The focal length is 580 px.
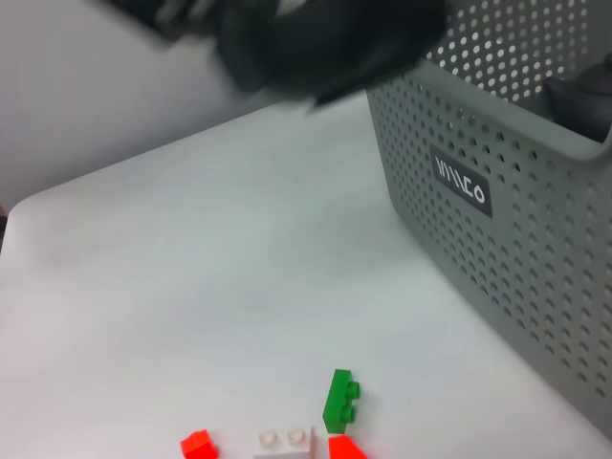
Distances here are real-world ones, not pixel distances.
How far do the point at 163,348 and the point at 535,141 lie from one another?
0.29m

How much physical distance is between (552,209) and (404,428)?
0.14 metres

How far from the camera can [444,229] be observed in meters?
0.34

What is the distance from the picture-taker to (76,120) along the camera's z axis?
666 mm

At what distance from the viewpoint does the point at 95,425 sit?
0.36 meters

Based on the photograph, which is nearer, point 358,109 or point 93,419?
point 93,419

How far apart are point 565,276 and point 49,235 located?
0.49m

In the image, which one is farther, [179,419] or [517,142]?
[179,419]

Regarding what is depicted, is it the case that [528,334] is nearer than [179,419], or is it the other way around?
[528,334]

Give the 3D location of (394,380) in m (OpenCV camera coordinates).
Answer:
(0.047, 0.083, 0.330)

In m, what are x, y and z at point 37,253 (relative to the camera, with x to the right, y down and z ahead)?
(-0.257, 0.019, 0.548)

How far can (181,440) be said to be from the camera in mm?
336

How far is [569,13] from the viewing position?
1.522ft

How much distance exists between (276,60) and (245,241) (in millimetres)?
298

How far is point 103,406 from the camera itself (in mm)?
372

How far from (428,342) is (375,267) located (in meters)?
0.08

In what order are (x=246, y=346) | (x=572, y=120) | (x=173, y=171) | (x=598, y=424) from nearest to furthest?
(x=598, y=424), (x=246, y=346), (x=572, y=120), (x=173, y=171)

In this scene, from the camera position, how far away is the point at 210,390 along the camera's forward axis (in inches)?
14.14

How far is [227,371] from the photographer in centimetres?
36.8

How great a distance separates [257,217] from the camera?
0.50 meters

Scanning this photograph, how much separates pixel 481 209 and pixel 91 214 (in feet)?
1.40

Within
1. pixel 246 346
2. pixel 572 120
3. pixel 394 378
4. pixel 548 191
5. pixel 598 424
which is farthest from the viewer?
pixel 572 120

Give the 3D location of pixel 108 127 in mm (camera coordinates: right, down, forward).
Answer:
(-237, -123, 680)
